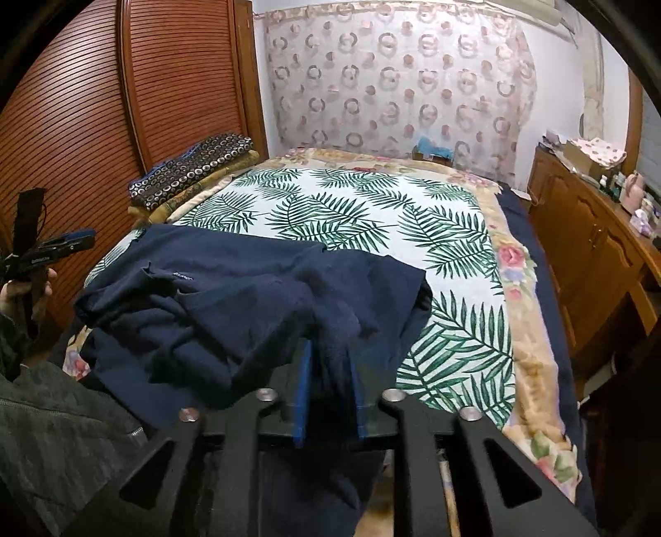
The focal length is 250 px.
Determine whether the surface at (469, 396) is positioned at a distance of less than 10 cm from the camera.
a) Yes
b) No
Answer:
b
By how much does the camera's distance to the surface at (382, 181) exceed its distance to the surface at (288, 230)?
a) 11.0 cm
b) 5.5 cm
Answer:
a
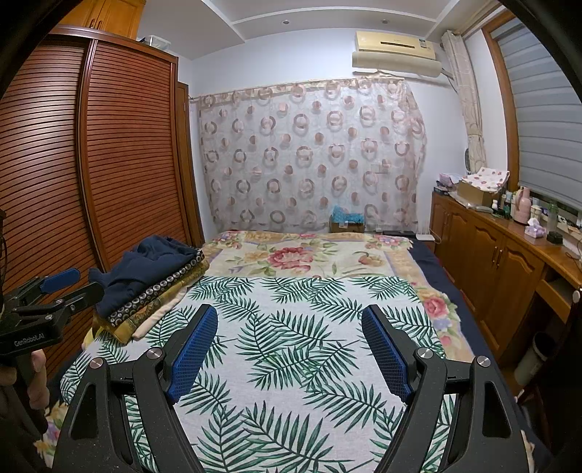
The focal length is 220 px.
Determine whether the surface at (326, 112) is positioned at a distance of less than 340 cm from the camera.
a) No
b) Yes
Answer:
b
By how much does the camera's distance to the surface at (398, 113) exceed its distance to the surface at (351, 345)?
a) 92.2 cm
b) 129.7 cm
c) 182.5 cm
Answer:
b
